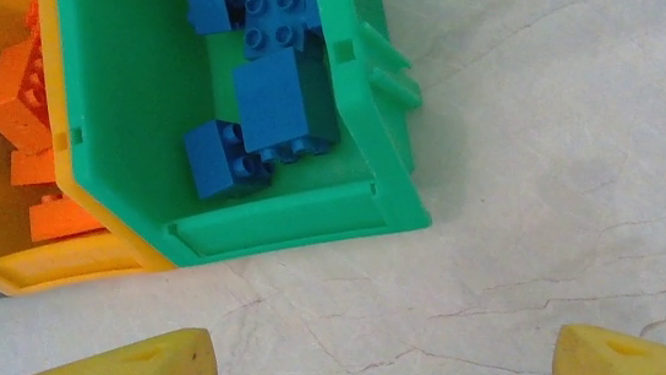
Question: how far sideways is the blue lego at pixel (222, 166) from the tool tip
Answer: Left: 2.7 in

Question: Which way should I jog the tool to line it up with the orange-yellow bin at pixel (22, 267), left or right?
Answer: Left

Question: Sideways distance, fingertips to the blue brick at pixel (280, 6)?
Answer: Left: 1.7 in

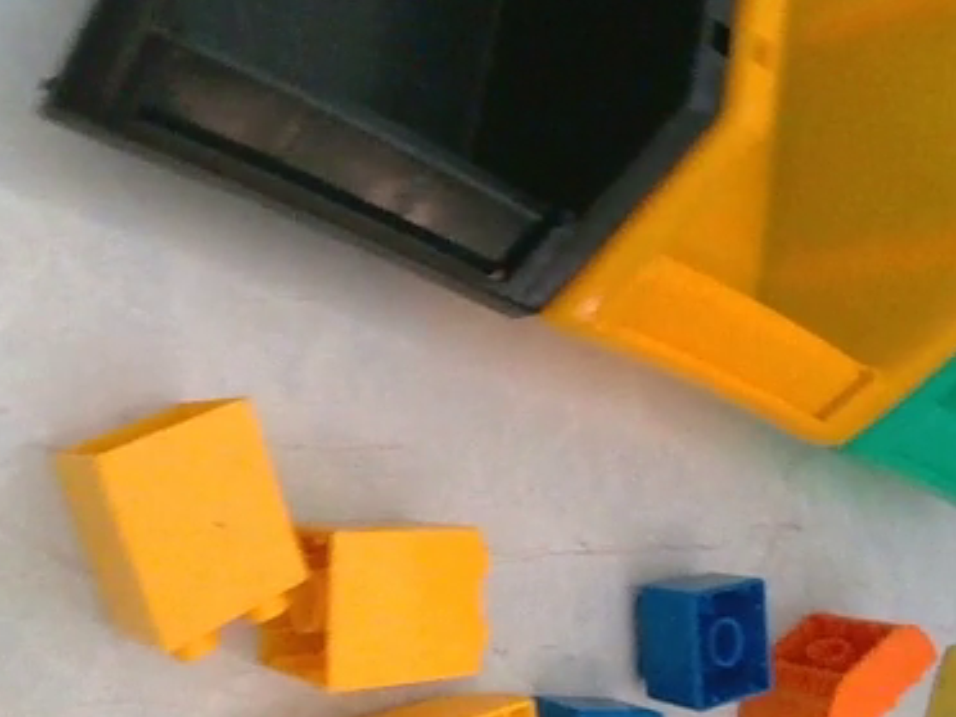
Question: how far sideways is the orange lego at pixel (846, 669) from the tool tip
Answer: Right: 5.2 in

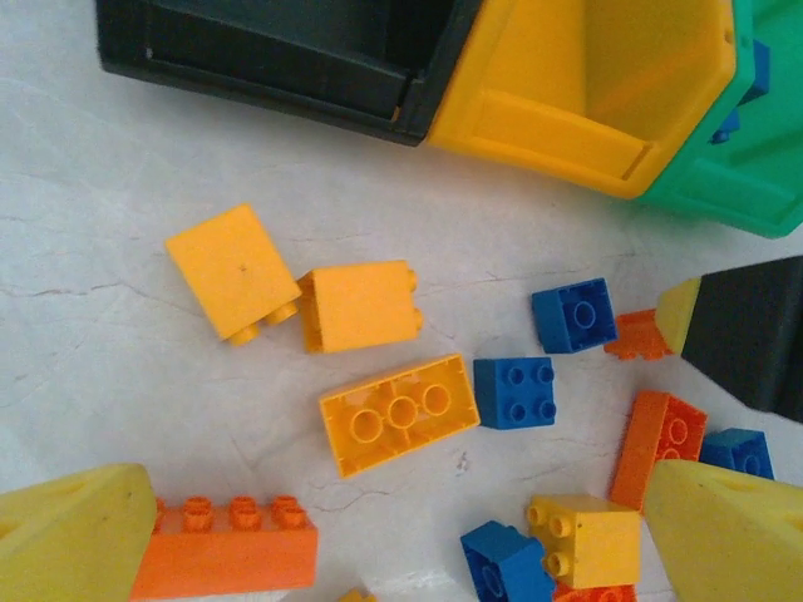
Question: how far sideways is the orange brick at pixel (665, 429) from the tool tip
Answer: Right: 5.5 in

